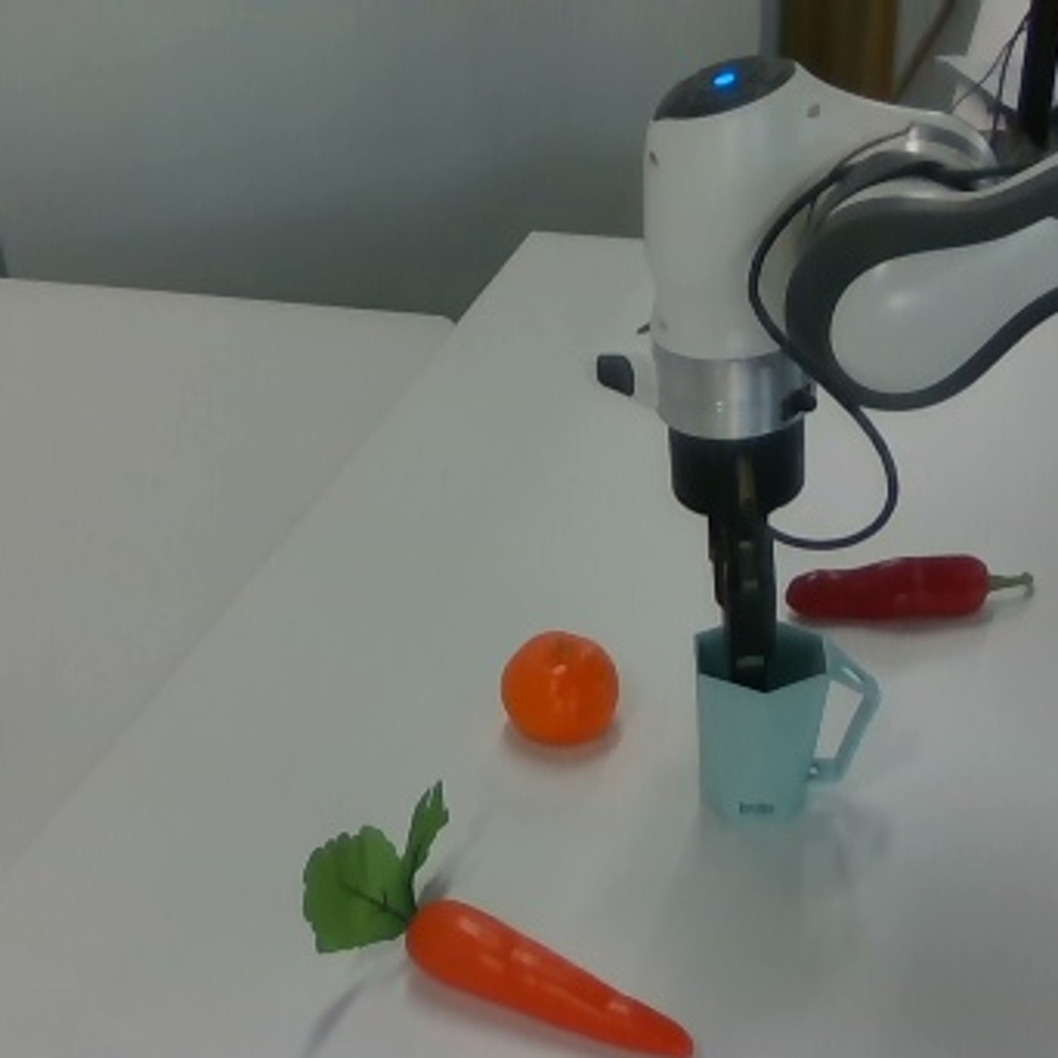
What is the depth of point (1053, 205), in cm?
82.1
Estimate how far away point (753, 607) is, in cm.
104.0
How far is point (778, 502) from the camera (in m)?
1.036
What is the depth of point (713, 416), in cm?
99.5
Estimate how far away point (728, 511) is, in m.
1.037
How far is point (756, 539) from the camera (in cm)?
104.4
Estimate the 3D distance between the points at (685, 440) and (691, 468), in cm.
1.6
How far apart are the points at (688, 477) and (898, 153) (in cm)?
21.0
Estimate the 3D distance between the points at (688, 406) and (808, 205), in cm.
12.0
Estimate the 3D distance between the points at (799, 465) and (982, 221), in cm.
22.2
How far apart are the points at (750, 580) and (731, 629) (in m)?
0.033
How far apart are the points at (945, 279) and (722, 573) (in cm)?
26.8
